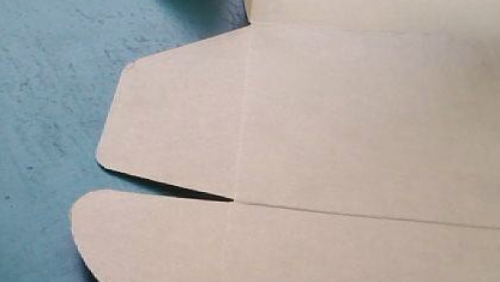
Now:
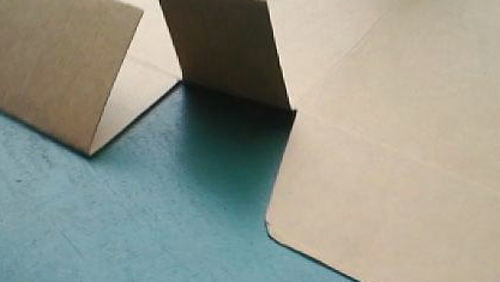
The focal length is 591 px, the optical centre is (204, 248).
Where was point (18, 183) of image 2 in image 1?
[30, 169]
